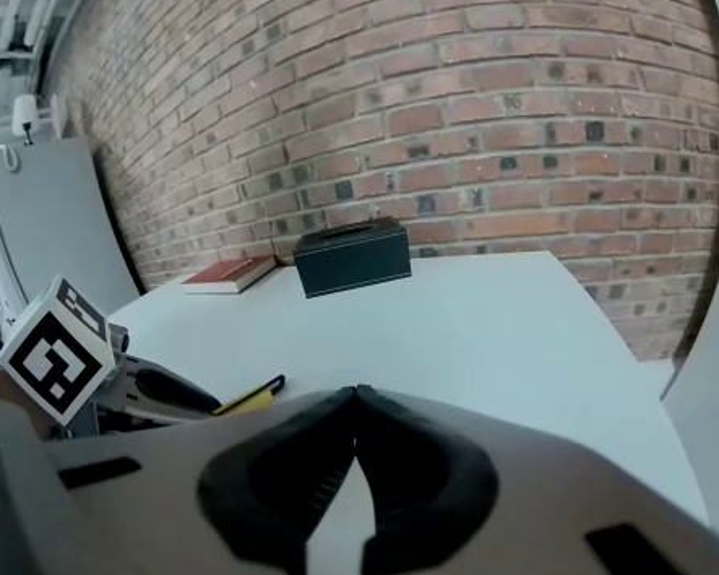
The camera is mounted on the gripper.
Which of the point at (526, 335) and the point at (314, 185) is at the greater distance from the camera?
A) the point at (526, 335)
B) the point at (314, 185)
B) the point at (314, 185)
Please tell me the depth of the point at (570, 197) as seen from the camera.
A) 58.2 cm
B) 90.5 cm
C) 140.9 cm
D) 37.4 cm
D) 37.4 cm
Is the point at (323, 208) farther from the camera than the point at (539, 82)?
A) No
B) Yes
B) Yes
